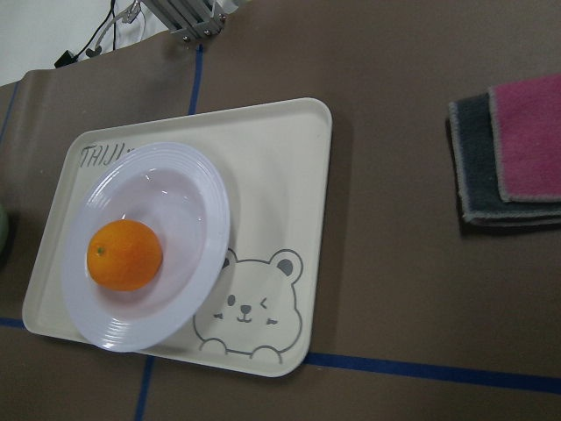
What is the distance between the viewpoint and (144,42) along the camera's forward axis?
0.567 metres

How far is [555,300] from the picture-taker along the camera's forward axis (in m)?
0.282

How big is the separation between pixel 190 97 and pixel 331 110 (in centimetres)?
18.8

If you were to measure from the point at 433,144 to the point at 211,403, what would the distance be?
0.997 ft

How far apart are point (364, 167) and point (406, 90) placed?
83mm

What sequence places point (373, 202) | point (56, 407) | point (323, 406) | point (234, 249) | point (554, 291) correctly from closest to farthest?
1. point (554, 291)
2. point (323, 406)
3. point (373, 202)
4. point (234, 249)
5. point (56, 407)

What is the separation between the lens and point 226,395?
0.363 metres

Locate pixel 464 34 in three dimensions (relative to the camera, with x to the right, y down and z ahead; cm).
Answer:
(16.8, -16.0, 37.0)

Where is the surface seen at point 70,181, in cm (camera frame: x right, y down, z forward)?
(-28.1, -3.7, 54.0)

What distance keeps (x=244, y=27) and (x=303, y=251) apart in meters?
0.292

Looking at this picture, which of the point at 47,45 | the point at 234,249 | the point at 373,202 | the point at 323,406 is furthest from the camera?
the point at 47,45

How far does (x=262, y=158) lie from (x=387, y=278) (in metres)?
0.176

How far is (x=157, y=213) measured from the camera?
0.461 m

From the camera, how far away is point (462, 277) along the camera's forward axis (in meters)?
0.311

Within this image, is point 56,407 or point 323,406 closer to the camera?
point 323,406

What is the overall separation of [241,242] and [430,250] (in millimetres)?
177

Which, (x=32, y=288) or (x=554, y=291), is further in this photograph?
(x=32, y=288)

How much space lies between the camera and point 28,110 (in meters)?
0.644

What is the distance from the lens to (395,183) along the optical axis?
35.6 centimetres

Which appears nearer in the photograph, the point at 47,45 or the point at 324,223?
the point at 324,223

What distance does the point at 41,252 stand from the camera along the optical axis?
51.3 cm

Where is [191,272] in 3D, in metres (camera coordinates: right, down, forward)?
(-0.092, 0.065, 0.416)

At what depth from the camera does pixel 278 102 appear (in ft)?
1.363
